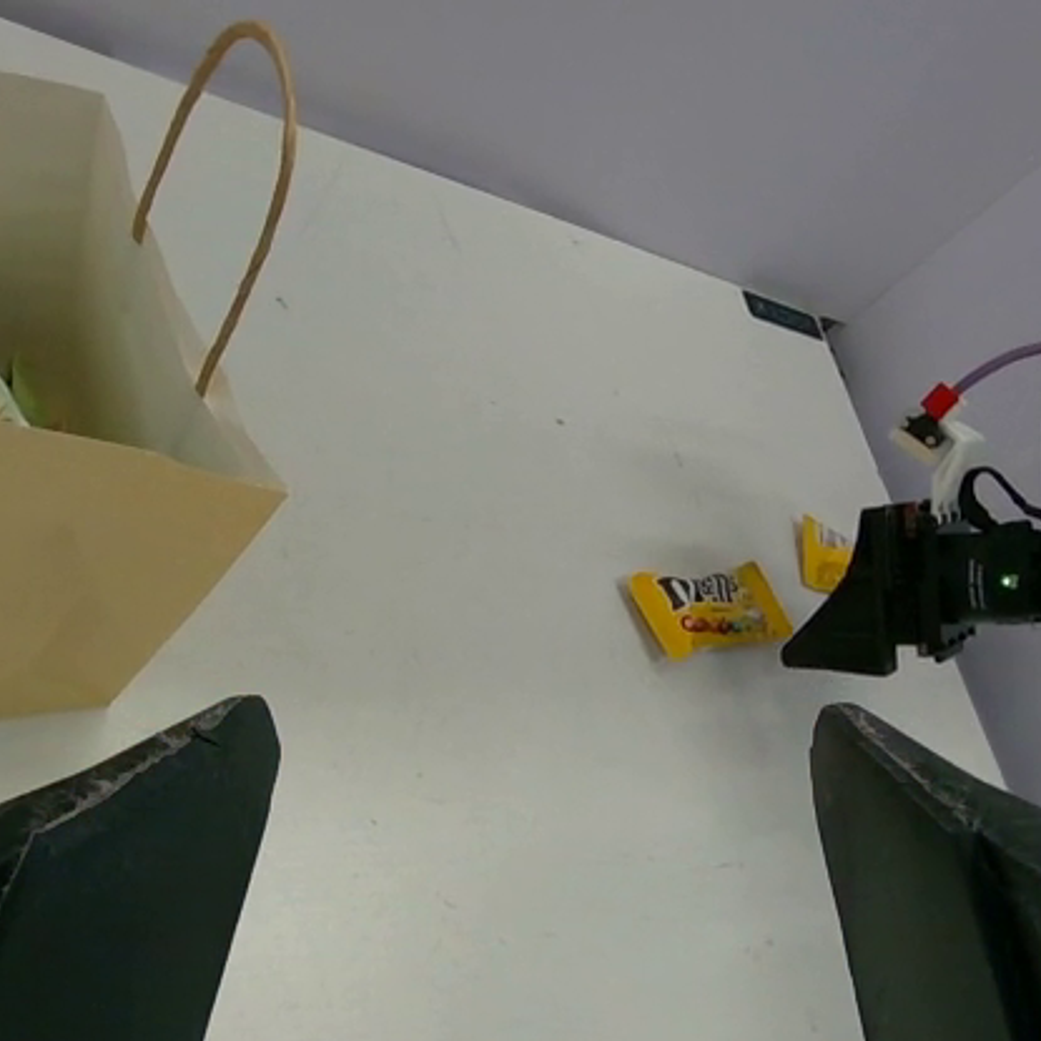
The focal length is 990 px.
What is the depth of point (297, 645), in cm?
50.9
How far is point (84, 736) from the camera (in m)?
0.43
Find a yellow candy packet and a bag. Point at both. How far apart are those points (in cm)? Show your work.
Yellow candy packet: at (723, 608), depth ~ 68.9 cm
Bag: at (48, 553), depth ~ 30.7 cm
Difference across the image ~ 27.0 cm
Depth difference = 68.9 - 30.7 = 38.2 cm
Total distance = sqrt(difference across the image**2 + depth difference**2) = sqrt(27.0**2 + 38.2**2) = 46.8 cm
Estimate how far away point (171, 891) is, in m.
0.11
